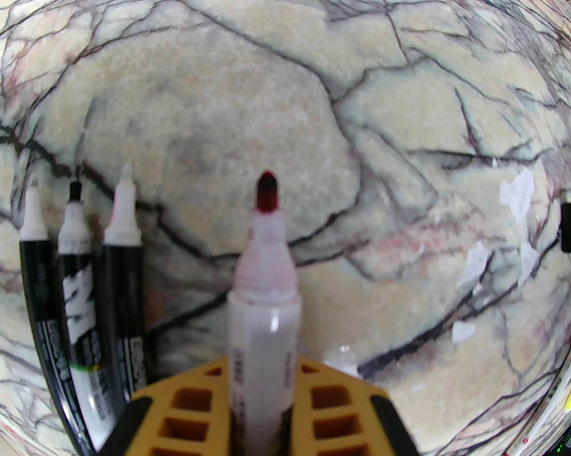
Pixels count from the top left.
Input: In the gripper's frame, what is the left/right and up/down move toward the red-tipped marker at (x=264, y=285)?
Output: right by 0.5 cm, up by 4.7 cm
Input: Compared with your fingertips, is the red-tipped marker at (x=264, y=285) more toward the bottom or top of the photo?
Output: top
